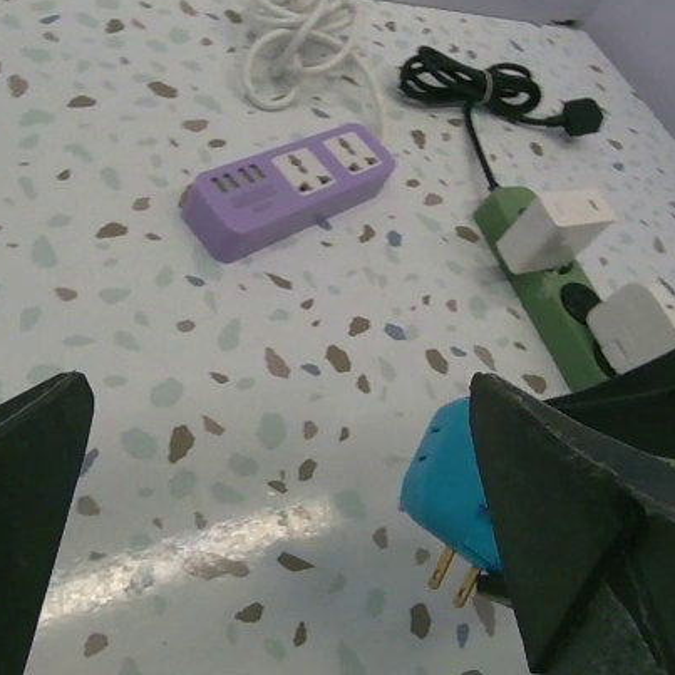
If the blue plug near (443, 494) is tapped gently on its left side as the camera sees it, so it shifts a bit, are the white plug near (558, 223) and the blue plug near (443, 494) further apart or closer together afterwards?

closer together

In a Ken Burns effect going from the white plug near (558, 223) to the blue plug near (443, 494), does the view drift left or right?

left

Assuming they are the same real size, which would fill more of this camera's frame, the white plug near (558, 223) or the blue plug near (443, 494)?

the blue plug

